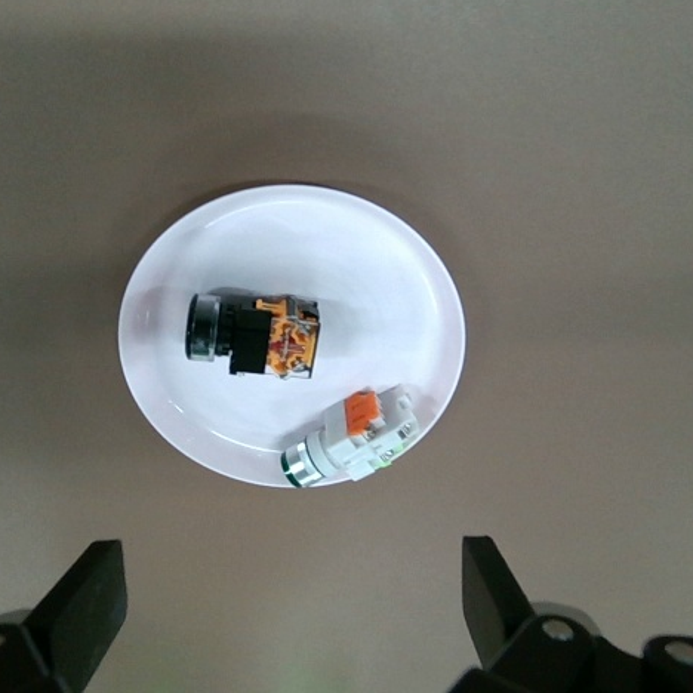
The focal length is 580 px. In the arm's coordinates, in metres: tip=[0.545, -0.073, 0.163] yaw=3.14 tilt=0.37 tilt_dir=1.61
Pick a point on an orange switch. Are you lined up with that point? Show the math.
Orange switch: at (252, 335)
Going straight down, the gripper lands at: (301, 325)
Gap right in the picture ≈ -0.024 m
Gap up in the picture ≈ -0.004 m
Picture right, in the arm's axes = (cos(yaw), sin(yaw)) = (cos(3.14), sin(3.14)) = (-1.000, 0.002)
Picture up, in the arm's axes = (-sin(yaw), cos(yaw)) = (-0.002, -1.000)
Move = gap right × picture right + gap up × picture up = -0.024 × (-1.000, 0.002) + (-0.004) × (-0.002, -1.000) = (0.024, 0.004) m
Goal = tip + move = (0.545, -0.073) + (0.024, 0.004) = (0.569, -0.069) m
Distance to move = √(0.024² + 0.004²) = 0.024 m
Lined up (within 0.02 m)? 0.024 ≥ 0.02, so no
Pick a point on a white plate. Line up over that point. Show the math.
White plate: at (407, 293)
Going straight down, the gripper lands at: (301, 325)
Gap right in the picture ≈ 0.058 m
Gap up in the picture ≈ 0.005 m
Picture right, in the arm's axes = (cos(yaw), sin(yaw)) = (cos(3.14), sin(3.14)) = (-1.000, 0.002)
Picture up, in the arm's axes = (-sin(yaw), cos(yaw)) = (-0.002, -1.000)
Move = gap right × picture right + gap up × picture up = 0.058 × (-1.000, 0.002) + 0.005 × (-0.002, -1.000) = (-0.058, -0.005) m
Goal = tip + move = (0.545, -0.073) + (-0.058, -0.005) = (0.487, -0.078) m
Distance to move = √((-0.058)² + (-0.005)²) = 0.058 m
Lined up already (within 0.02 m)? 0.058 ≥ 0.02, so no
